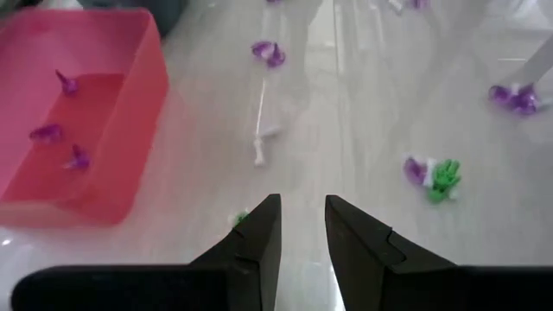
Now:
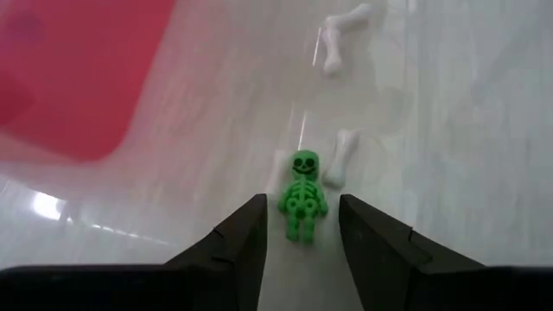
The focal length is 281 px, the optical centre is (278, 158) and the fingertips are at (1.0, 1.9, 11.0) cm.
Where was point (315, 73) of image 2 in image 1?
[251, 166]
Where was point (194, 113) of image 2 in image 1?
[177, 191]
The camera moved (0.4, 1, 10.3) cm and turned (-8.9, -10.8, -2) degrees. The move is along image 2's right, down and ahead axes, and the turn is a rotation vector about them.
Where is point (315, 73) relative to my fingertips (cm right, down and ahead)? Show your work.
Match in image 1: (251, 166)
Lens distortion: small
With the camera's turn undone = (251, 166) rotated by (8.9, 10.8, 2) degrees = (305, 122)
Shift in y = 122 − 73 = 49 px
Pixels from centre = 122 − 158 = -36 px
Depth = (focal length × move down − pixels from centre × move ahead) ÷ shift = (281 × 1 − (-36) × 10.3) ÷ 49 = (281 − (-370.8)) ÷ 49 = 651.8 ÷ 49 = 13.3 cm
Right of the camera = (x − centre x) × depth ÷ focal length = (315 − 278) × 13.3 ÷ 281 = 1.8 cm
Down from the camera = (y − centre y) × depth ÷ focal length = (73 − 158) × 13.3 ÷ 281 = -4.0 cm
Offset = (right, down, depth) − fingertips = (1.8, -4.0, 13.3) − (1.0, 1.9, 11.0) = (0.8, -5.9, 2.3) cm
Between the fingers? no
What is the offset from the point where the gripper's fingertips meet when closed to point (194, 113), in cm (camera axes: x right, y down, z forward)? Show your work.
Match in image 1: (177, 191)
Lens distortion: small
With the camera's turn undone = (177, 191) rotated by (8.9, 10.8, 2) degrees = (234, 144)
Shift in x = 234 − 194 = 40 px
Pixels from centre = 234 − 278 = -44 px
Depth = (focal length × move right − pixels from centre × move ahead) ÷ shift = (281 × 0.4 − (-44) × 10.3) ÷ 40 = (112.4 − (-453.2)) ÷ 40 = 565.6 ÷ 40 = 14.1 cm
Right of the camera = (x − centre x) × depth ÷ focal length = (194 − 278) × 14.1 ÷ 281 = -4.2 cm
Down from the camera = (y − centre y) × depth ÷ focal length = (113 − 158) × 14.1 ÷ 281 = -2.3 cm
Offset = (right, down, depth) − fingertips = (-4.2, -2.3, 14.1) − (1.0, 1.9, 11.0) = (-5.2, -4.2, 3.1) cm
Between the fingers? no
